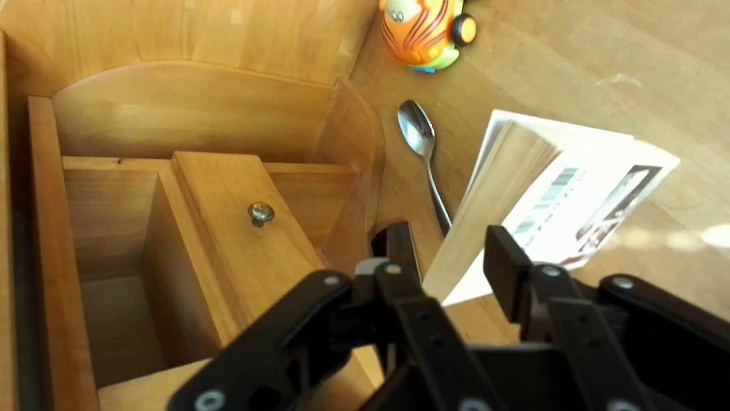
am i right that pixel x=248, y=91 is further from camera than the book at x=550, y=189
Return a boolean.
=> true
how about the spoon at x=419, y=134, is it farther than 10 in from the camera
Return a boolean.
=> true
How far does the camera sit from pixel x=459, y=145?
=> Maybe 429 mm.
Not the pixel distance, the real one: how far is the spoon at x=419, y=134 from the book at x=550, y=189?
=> Straight line: 268 mm.
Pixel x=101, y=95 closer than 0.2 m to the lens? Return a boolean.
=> false
